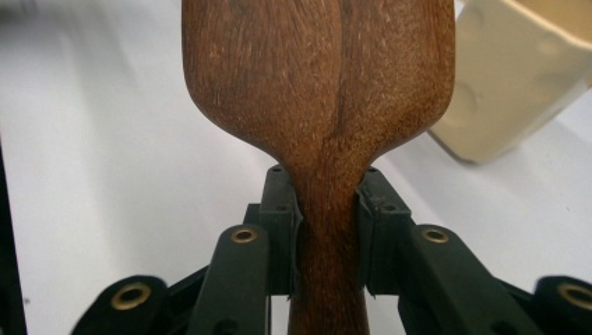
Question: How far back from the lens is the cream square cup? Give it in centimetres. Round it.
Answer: 18 cm

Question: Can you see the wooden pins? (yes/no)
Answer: no

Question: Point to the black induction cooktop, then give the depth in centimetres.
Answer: I'd need a view that shows the black induction cooktop, and this one doesn't.

